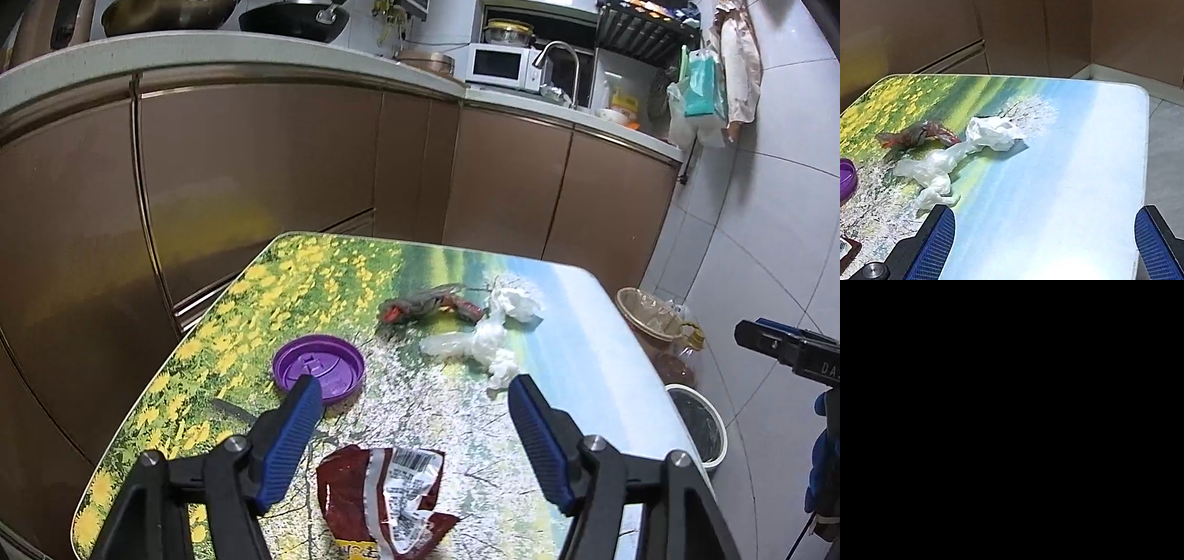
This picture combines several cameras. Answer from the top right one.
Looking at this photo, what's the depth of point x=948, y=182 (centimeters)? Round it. 35 cm
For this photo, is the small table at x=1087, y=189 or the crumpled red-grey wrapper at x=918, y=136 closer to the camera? the small table
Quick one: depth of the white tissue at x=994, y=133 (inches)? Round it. 15 in
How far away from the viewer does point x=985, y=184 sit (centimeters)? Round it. 37 cm
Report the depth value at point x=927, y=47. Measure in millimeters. 744 mm
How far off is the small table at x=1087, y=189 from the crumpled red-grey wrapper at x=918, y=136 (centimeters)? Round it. 25 cm
